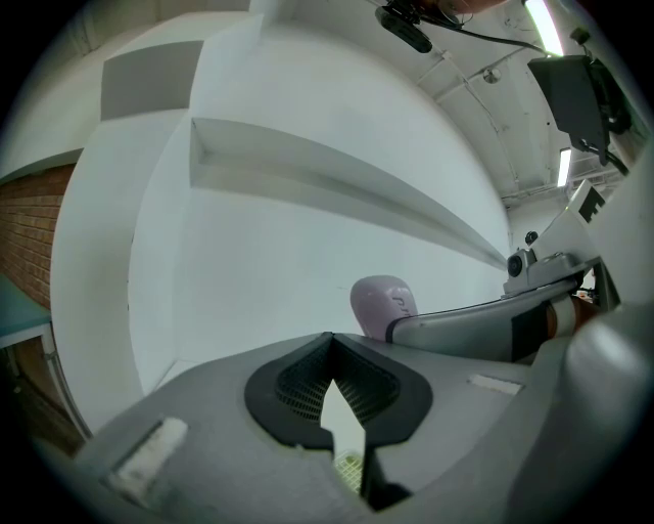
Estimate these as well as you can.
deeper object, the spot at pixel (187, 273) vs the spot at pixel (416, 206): the spot at pixel (416, 206)
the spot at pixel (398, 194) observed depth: 635mm
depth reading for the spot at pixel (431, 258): 813mm
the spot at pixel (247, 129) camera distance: 326mm
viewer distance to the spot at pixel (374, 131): 495mm
